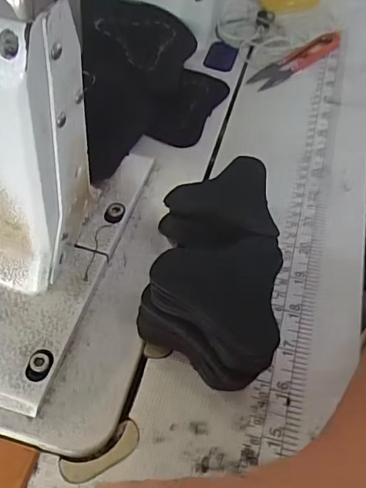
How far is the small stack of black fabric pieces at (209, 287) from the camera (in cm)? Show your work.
Edges: (240, 156), (231, 391)
Real span ≈ 13.4 cm
Apparent span = sqrt((240 - 231)^2 + (391 - 156)^2) = 235 px
Focal length ≈ 480 px
Depth = focal length * real span / apparent span = 480 * 13.4 / 235 = 27.4 cm
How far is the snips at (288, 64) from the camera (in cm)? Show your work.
Edges: (249, 84), (340, 32)
Real span ≈ 10.4 cm
Apparent span = sqrt((340 - 249)^2 + (84 - 32)^2) = 105 px
Depth = focal length * real span / apparent span = 480 * 10.4 / 105 = 47.5 cm
